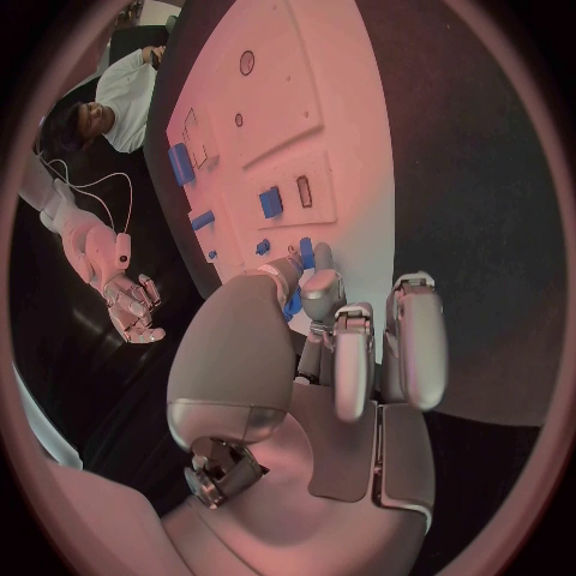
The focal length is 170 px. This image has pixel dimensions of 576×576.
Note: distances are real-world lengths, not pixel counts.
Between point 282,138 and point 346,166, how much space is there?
61 mm

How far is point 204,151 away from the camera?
6.67 inches

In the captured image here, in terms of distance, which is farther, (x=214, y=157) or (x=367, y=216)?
(x=214, y=157)

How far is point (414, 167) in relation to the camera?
0.086m

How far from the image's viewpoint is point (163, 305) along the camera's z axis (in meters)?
0.831

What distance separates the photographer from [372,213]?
0.401 feet

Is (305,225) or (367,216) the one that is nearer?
(367,216)

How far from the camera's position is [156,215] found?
2.226ft

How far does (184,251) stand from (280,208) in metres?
0.481

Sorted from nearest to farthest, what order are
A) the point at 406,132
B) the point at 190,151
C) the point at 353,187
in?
the point at 406,132 → the point at 353,187 → the point at 190,151

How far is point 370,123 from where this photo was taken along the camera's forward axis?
0.088 metres

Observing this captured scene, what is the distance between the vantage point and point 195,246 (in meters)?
0.398

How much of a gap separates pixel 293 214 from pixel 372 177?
83 mm

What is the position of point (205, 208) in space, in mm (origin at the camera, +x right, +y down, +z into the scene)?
(-154, -118, 257)

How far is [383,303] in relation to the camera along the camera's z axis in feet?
0.509

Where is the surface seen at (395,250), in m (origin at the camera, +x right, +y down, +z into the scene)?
(0.093, -0.028, 0.125)

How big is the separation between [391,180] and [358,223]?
0.043 metres

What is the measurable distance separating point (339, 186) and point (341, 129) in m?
0.040

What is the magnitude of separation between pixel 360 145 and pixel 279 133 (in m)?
0.073

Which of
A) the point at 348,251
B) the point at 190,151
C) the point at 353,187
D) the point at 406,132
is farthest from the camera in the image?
the point at 190,151

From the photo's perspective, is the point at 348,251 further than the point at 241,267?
No

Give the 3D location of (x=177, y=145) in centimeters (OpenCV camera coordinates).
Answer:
(-19.5, -19.8, 19.6)

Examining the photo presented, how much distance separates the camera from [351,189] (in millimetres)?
123
